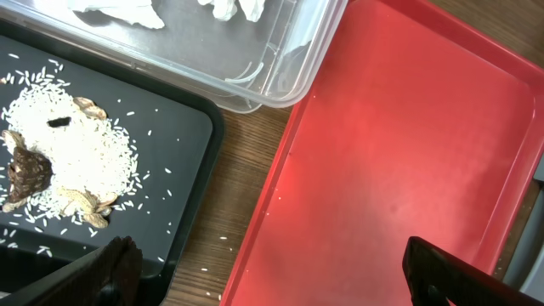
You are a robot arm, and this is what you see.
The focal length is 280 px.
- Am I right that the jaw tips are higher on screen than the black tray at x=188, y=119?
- no
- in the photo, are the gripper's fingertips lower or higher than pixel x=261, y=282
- higher
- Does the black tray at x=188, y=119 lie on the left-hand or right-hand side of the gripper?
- left
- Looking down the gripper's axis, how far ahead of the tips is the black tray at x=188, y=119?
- 16.7 cm
